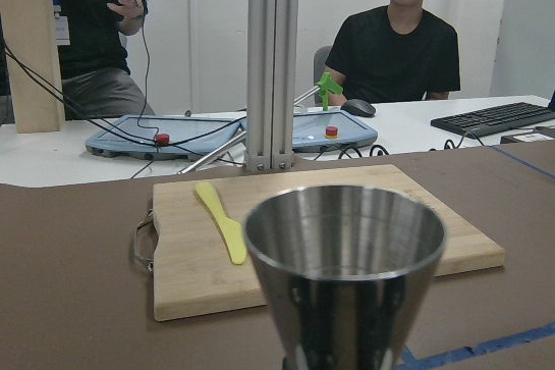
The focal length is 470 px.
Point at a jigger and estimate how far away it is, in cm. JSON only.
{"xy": [344, 256], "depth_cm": 14.6}
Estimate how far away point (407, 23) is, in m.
1.773
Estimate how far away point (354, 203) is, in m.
0.144
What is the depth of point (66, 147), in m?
1.049
